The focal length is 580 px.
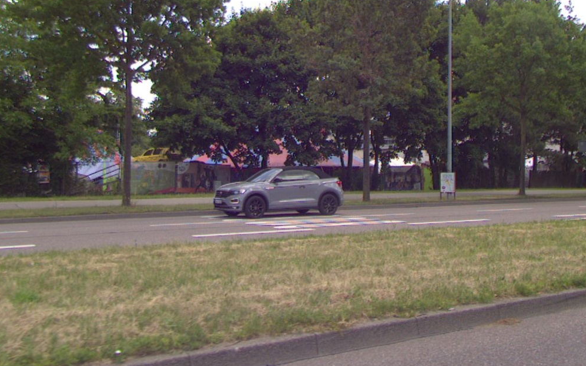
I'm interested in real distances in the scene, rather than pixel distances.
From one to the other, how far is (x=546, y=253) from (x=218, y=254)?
4173mm

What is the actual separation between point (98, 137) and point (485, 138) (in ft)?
92.2

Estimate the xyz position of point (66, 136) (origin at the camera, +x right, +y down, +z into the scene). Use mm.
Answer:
(-10566, -2090, 26675)

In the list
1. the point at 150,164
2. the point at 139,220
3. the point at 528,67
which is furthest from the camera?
the point at 150,164

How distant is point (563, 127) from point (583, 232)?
38736 millimetres

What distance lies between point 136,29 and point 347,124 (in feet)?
65.2

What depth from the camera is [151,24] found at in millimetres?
16688

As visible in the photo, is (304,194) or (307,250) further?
(304,194)

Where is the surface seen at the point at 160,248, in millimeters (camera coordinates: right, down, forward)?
(-1830, 863, 7976)

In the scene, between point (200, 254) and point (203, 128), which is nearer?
point (200, 254)

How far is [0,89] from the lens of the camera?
1089 inches

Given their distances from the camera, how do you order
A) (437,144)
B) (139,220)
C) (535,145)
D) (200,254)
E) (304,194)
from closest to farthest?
(200,254) → (139,220) → (304,194) → (437,144) → (535,145)

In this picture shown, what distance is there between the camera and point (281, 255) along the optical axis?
24.2ft

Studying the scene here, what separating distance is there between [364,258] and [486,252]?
1.58 meters

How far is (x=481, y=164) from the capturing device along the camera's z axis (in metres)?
45.9

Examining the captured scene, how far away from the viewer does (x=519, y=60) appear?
27.4m

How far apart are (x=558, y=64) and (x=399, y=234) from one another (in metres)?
20.6

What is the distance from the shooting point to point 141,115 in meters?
33.3

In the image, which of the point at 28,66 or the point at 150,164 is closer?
the point at 28,66

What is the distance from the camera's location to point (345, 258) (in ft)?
22.5

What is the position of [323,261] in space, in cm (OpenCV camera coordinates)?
(36, 90, 701)

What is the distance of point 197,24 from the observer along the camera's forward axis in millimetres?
17615

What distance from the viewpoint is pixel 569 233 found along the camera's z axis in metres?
10.1
